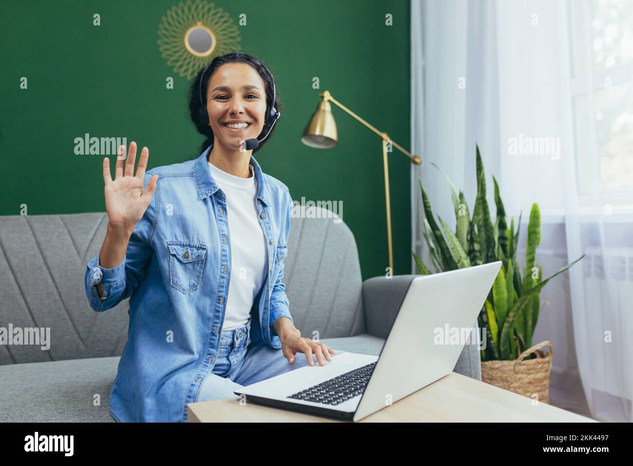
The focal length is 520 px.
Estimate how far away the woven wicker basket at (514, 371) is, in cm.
201.6
